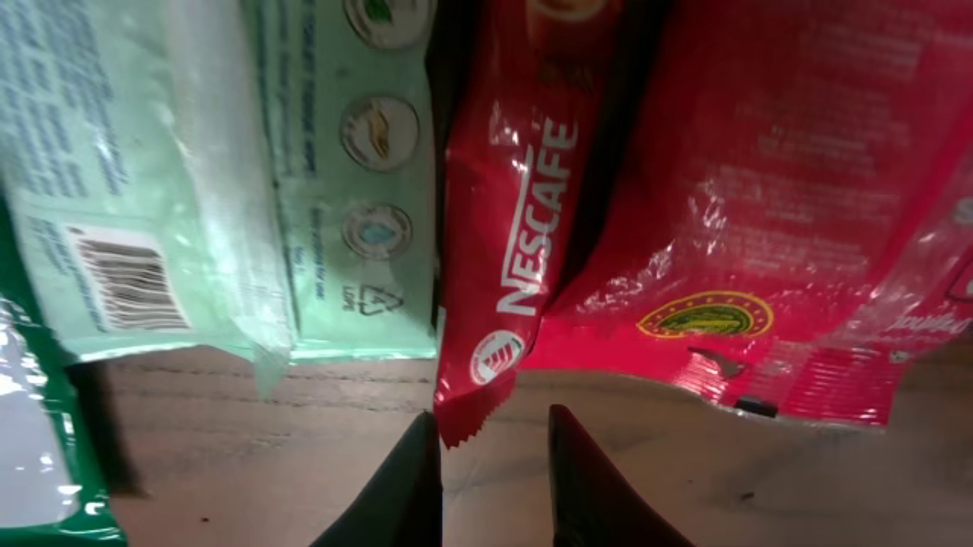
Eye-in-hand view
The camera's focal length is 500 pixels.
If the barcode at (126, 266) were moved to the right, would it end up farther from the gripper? No.
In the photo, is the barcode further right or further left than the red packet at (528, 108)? Left.
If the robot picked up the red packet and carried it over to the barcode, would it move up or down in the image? Down.
